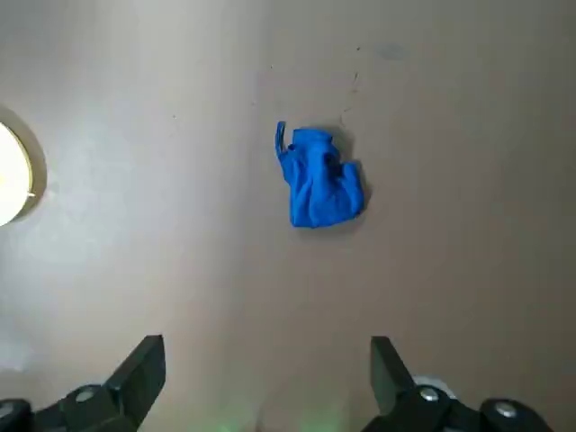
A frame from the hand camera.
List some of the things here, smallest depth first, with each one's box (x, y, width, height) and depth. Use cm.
1. blue cloth: [275, 122, 89, 106]; 48.4 cm
2. round white lid: [0, 122, 32, 104]; 50.9 cm

